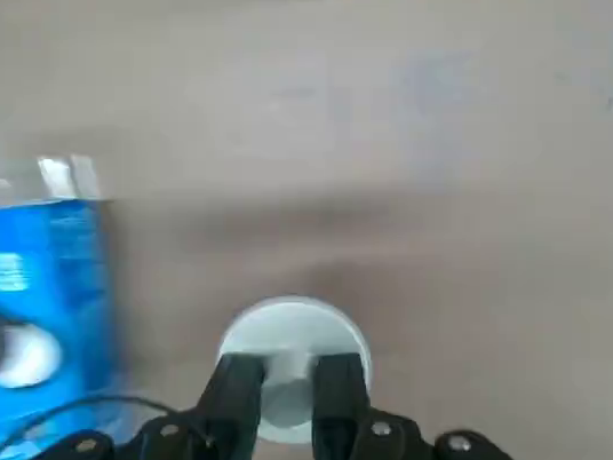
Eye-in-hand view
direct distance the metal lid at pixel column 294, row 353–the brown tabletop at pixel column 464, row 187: 7.9 inches
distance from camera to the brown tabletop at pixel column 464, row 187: 11.8 inches
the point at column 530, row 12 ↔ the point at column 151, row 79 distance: 9.8 inches
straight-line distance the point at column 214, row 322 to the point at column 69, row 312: 4.0 inches
